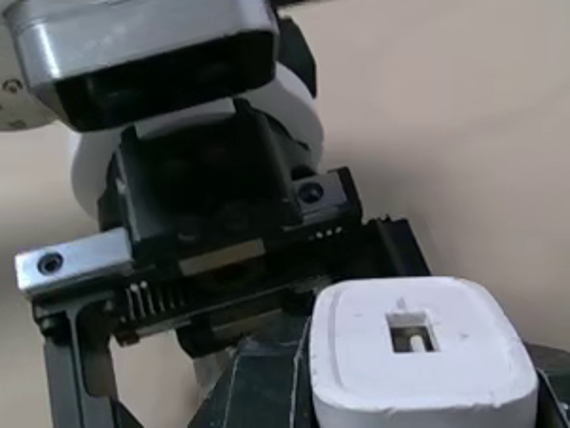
<question>Which is nearer in depth, the point at (x=500, y=252) or the point at (x=275, y=341)? Answer in a sentence.</question>
<answer>Out of the point at (x=500, y=252) and the point at (x=275, y=341), closest to the camera is the point at (x=275, y=341).</answer>
<question>Which is nearer in depth, the point at (x=8, y=2) or the point at (x=95, y=396)? Answer in a sentence.</question>
<answer>Out of the point at (x=8, y=2) and the point at (x=95, y=396), closest to the camera is the point at (x=8, y=2).</answer>
<question>Which is nearer in depth, the point at (x=233, y=108) or the point at (x=459, y=205)? Answer in a sentence.</question>
<answer>Out of the point at (x=233, y=108) and the point at (x=459, y=205), closest to the camera is the point at (x=233, y=108).</answer>
<question>The point at (x=95, y=396) to the point at (x=500, y=252), how far? Answer in a sentence.</question>
<answer>The estimated distance from the point at (x=500, y=252) to the point at (x=95, y=396) is 13 cm.</answer>
<question>Give an estimate of the distance between the point at (x=233, y=108) and the point at (x=396, y=222). Answer in a sentence.</question>
<answer>The distance separating the point at (x=233, y=108) and the point at (x=396, y=222) is roughly 5 cm.</answer>
<question>From the camera, how far is the point at (x=396, y=222)? Answer in a sentence.</question>
<answer>The camera sees the point at (x=396, y=222) at a depth of 18 cm.</answer>
